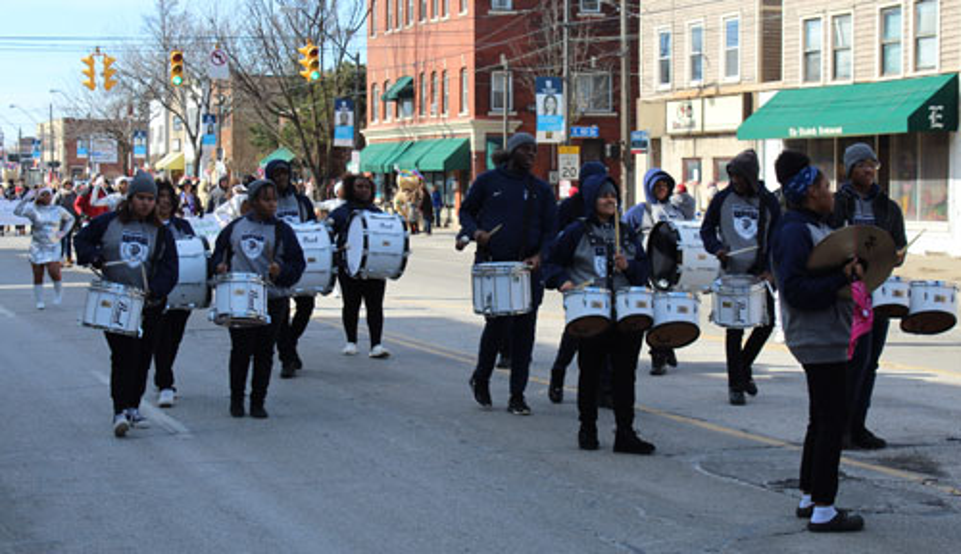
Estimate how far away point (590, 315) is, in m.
8.625
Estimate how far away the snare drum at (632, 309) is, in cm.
865.6
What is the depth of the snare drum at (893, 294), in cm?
897.7
